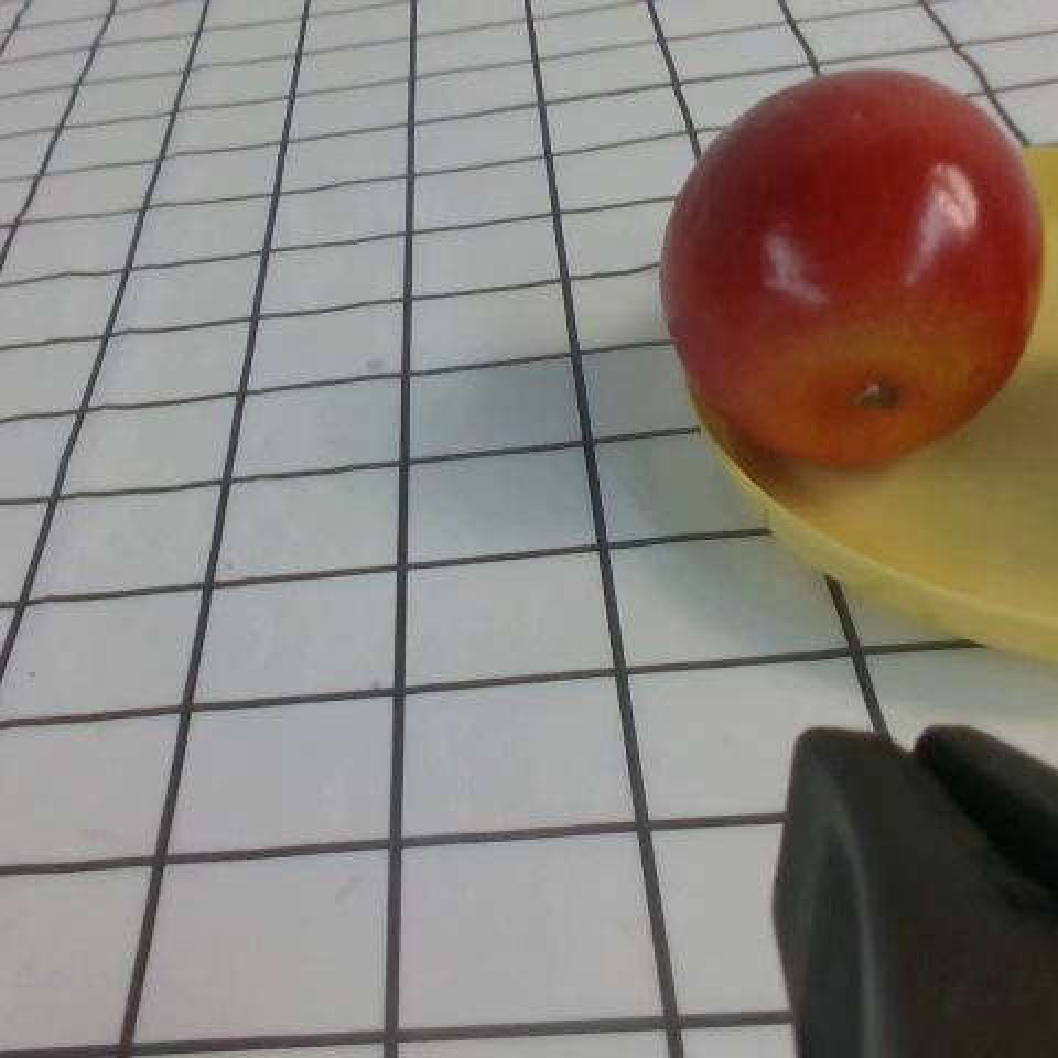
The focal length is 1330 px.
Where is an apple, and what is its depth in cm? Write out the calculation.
Pixel: (856, 236)
Edges: (851, 73), (851, 463)
Apparent span = 463 − 73 = 390 px
Real span ≈ 8.3 cm
Depth = focal length × real span ÷ apparent span = 1330 × 8.3 ÷ 390 = 28.3 cm
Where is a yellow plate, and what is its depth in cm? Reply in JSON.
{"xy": [968, 534], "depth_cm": 29.8}
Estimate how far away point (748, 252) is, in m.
0.281
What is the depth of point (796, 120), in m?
0.280
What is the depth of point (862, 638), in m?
0.282
